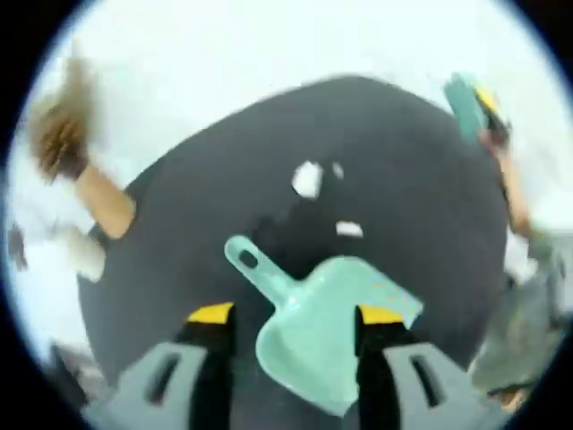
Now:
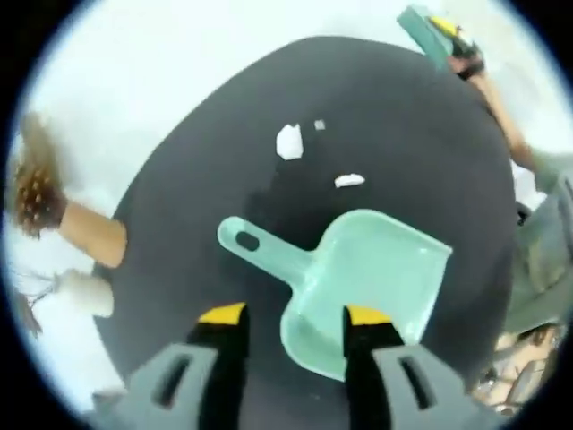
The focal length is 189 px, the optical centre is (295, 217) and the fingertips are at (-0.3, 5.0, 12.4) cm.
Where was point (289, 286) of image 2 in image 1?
[273, 305]
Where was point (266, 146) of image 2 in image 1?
[283, 178]
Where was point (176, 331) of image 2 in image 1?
[158, 318]
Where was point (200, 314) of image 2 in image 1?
[189, 313]
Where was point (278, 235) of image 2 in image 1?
[275, 260]
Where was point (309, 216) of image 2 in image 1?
[305, 250]
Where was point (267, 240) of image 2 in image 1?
[264, 262]
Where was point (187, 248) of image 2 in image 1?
[189, 247]
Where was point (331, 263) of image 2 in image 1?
[314, 295]
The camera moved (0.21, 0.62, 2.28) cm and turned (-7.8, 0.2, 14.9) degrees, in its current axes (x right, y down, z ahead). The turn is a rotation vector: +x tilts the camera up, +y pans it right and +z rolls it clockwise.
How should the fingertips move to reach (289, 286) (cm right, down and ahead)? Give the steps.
Match in image 1: (273, 305)
Lens distortion: small
Without the rotation = (273, 305) rotated by (7.8, -0.2, -14.9) degrees = (292, 278)
Disparity in y = 278 - 286 = -8 px, too small to triangulate
Depth by eye ≈ 16.1 cm
Right of the camera ≈ -0.6 cm
Down from the camera ≈ 6.2 cm
Offset = (right, down, depth) - fingertips = (-0.6, 6.2, 16.1) - (-0.3, 5.0, 12.4) = (-0.3, 1.2, 3.7) cm
Between the fingers? no
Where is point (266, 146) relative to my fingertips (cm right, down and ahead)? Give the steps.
Match in image 1: (283, 178)
Lens distortion: small
Without the rotation = (283, 178) rotated by (7.8, -0.2, -14.9) degrees = (268, 155)
Disparity in y = 155 - 146 = 9 px, too small to triangulate
Depth by eye ≈ 23.7 cm
Right of the camera ≈ -3.9 cm
Down from the camera ≈ -9.5 cm
Offset = (right, down, depth) - fingertips = (-3.9, -9.5, 23.7) - (-0.3, 5.0, 12.4) = (-3.6, -14.5, 11.3) cm
Between the fingers? no
